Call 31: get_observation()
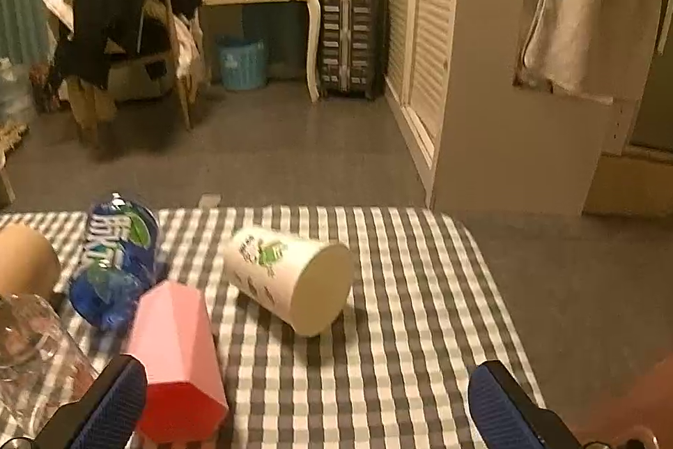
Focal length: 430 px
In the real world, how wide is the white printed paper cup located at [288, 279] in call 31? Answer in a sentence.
Width-wise, the white printed paper cup located at [288, 279] in call 31 comes in at 60 millimetres.
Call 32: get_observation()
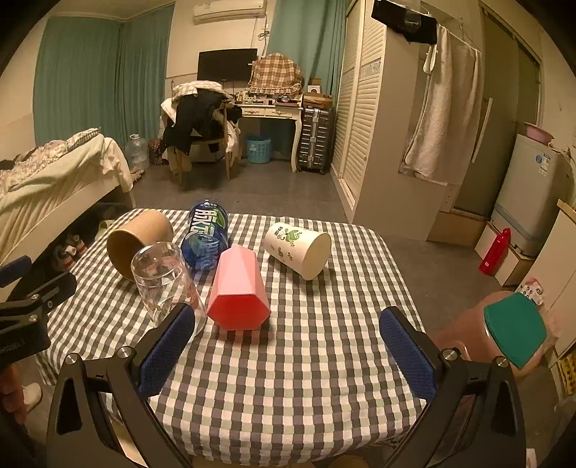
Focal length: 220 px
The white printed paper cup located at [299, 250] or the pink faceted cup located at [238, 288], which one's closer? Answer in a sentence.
The pink faceted cup located at [238, 288] and the white printed paper cup located at [299, 250] differ in depth, and the closer of them is the pink faceted cup.
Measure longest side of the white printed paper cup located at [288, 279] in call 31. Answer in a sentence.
The longest measurement of the white printed paper cup located at [288, 279] in call 31 is around 99 millimetres.
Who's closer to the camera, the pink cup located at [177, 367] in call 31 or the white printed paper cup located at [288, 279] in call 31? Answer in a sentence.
Between the pink cup located at [177, 367] in call 31 and the white printed paper cup located at [288, 279] in call 31, the one more in the foreground is the pink cup.
